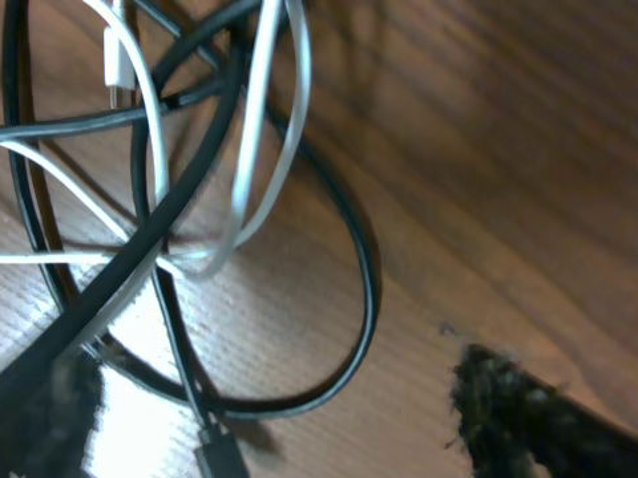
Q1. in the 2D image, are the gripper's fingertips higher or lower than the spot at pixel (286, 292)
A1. lower

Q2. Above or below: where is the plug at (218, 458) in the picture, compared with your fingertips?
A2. below

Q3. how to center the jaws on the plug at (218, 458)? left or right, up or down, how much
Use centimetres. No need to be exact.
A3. left: 2 centimeters, down: 7 centimeters

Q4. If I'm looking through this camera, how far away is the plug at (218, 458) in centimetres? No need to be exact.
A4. approximately 16 centimeters

